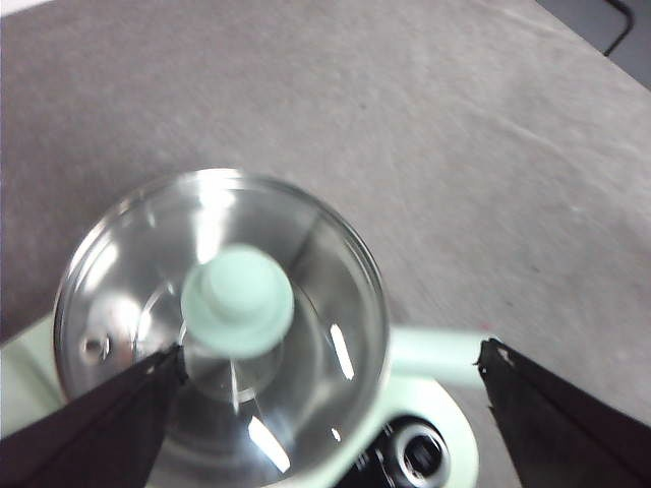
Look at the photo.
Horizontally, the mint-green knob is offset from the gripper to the left.
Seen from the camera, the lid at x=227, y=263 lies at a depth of 192 mm.
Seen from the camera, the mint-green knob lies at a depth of 188 mm.
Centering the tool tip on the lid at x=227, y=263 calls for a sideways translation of 45 mm to the left.
